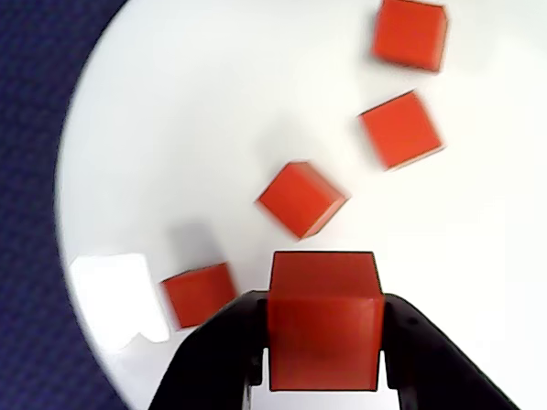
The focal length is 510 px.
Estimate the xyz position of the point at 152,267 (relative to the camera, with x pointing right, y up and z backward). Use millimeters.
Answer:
(-59, -30, -236)

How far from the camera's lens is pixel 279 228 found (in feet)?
0.694

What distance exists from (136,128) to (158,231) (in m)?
0.051

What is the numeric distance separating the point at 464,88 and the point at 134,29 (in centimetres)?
16.0

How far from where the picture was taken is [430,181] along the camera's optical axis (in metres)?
0.188

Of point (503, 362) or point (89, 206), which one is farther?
point (89, 206)

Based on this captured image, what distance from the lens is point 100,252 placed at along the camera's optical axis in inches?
9.73

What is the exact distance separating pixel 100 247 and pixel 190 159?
71mm

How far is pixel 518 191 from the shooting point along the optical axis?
0.175m

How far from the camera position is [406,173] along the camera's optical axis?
19.1 centimetres

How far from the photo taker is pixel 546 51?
165mm

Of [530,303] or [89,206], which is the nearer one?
[530,303]

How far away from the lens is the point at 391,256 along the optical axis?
7.68 inches

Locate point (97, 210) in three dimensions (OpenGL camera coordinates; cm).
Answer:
(-9.1, -0.3, -24.5)

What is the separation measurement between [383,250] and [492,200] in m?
0.048

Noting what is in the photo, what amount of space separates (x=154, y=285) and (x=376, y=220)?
111 mm

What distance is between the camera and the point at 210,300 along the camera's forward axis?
198mm

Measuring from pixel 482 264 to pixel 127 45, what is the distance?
195mm

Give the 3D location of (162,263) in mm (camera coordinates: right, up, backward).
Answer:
(-53, -28, -234)

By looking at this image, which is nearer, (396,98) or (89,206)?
(396,98)

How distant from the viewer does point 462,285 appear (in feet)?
0.608
